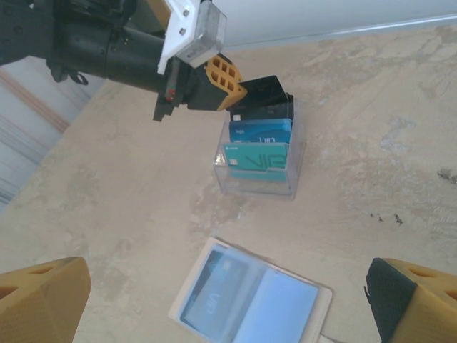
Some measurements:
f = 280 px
What's the planar correction from the current tool axis to the black credit card at (268, 88)? Answer in millimeters. Answer: right 47, up 4
What's the planar correction from the current tool axis to the blue credit card at (214, 296)? Answer in millimeters. Answer: left 17, down 201
How far is the black credit card at (268, 88) beyond where the jaws currently end, along the gripper axis? Answer in millimeters. Answer: 292
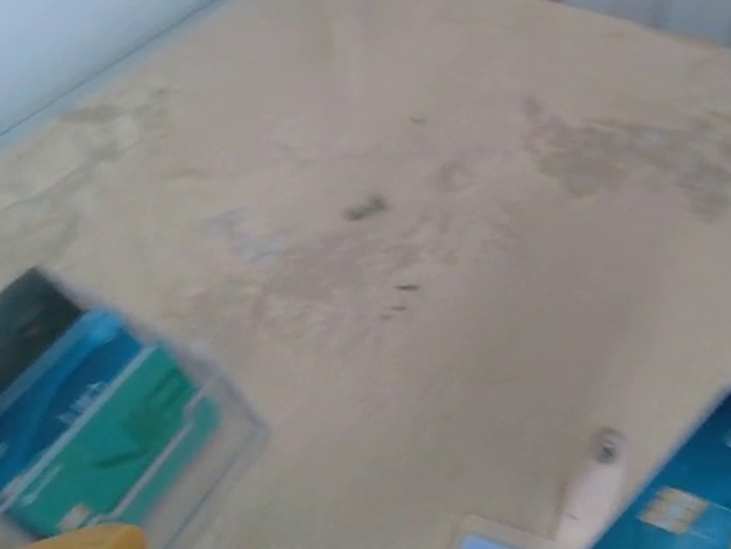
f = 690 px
How far is the blue credit card at (716, 520) beyond where the jaws currently end, along the gripper axis? Answer in millimeters. Answer: 26
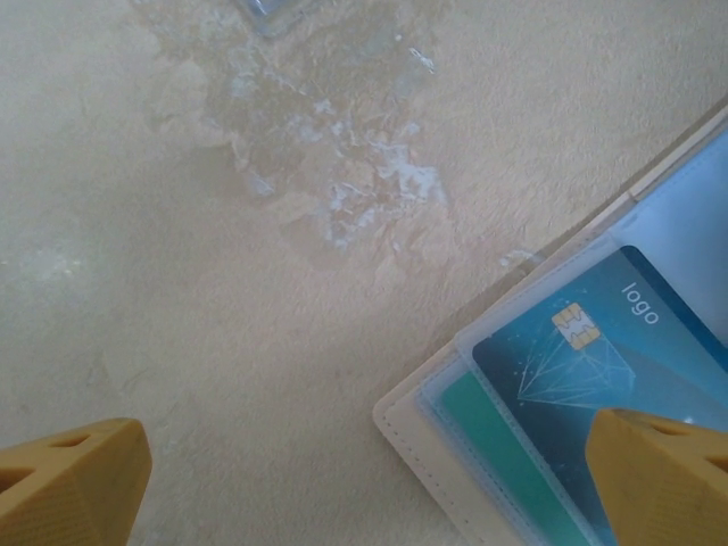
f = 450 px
How far is the open card holder at (412, 418) beyond where the jaws currently end, along the gripper axis? Answer in millimeters. Answer: 30
